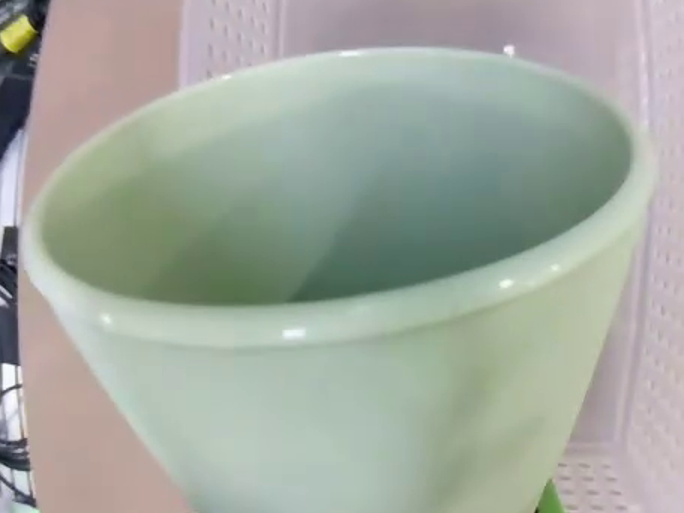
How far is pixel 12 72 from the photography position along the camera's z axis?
49.4 cm

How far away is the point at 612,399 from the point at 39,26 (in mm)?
610

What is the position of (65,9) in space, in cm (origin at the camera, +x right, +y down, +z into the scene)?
(-19.7, -17.8, 32.6)

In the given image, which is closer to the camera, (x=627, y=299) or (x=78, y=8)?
(x=627, y=299)

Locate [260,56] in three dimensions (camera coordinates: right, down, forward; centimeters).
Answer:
(-4.2, -10.1, 26.1)

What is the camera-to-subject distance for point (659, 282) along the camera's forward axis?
237mm

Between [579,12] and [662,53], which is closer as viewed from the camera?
[662,53]

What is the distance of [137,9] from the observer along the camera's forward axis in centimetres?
31.1

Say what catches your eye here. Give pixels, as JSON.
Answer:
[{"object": "mint cup", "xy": [350, 341]}, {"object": "basket", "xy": [678, 159]}]

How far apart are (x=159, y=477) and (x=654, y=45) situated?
1.245ft

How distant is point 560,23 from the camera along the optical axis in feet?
0.831

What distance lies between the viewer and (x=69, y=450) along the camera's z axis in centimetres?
32.5

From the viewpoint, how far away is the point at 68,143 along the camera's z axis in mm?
322

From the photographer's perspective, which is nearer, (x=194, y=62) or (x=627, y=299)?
(x=194, y=62)

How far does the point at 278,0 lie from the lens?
0.286 m

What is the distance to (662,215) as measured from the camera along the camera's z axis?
23.6cm

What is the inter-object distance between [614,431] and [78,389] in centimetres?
32.4

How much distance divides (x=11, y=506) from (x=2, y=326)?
0.721 ft
